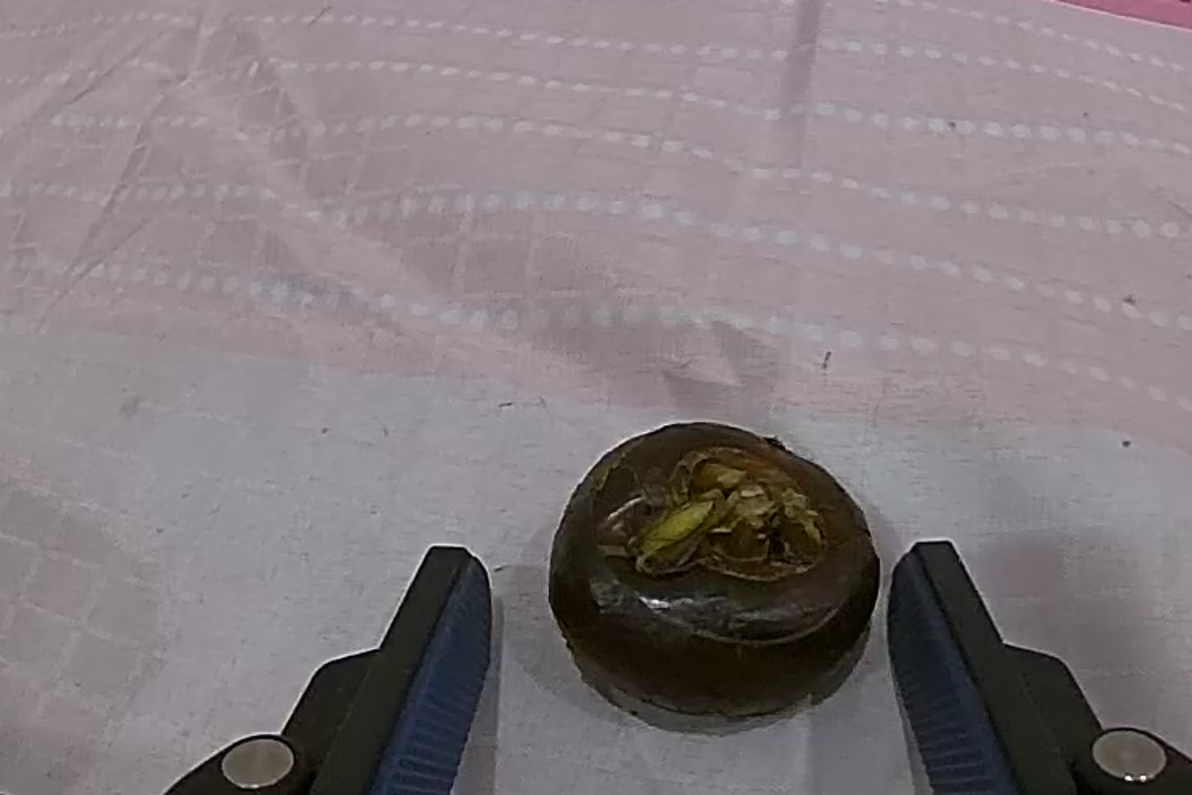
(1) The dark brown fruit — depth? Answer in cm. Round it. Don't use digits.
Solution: eleven centimetres
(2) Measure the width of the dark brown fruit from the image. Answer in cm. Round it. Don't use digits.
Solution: four centimetres
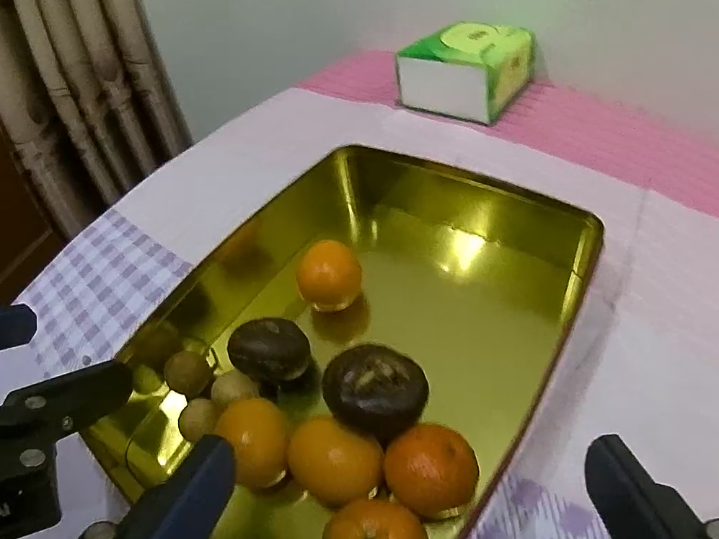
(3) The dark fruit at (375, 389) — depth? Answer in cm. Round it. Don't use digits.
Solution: sixteen centimetres
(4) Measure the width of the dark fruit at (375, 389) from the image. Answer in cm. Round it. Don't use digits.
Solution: four centimetres
